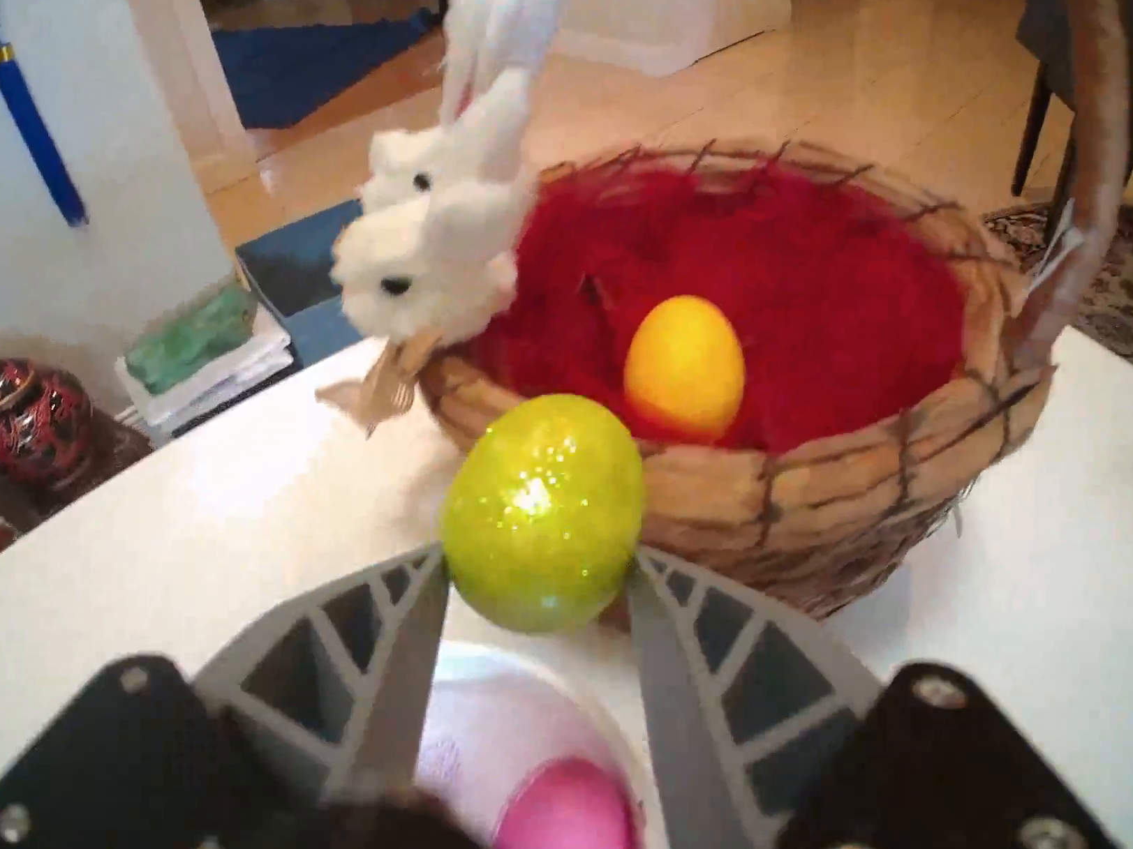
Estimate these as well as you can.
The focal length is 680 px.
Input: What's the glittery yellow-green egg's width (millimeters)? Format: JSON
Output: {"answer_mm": 35}
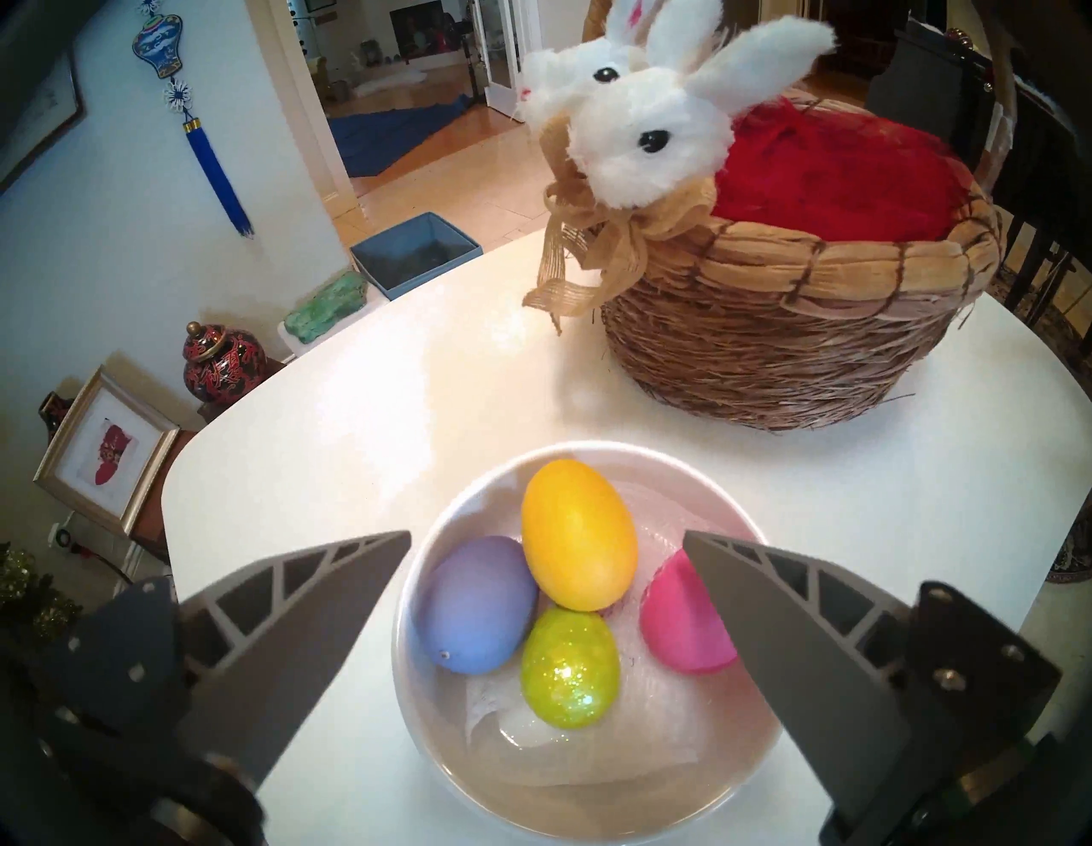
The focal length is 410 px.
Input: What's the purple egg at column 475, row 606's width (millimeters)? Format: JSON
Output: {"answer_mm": 39}
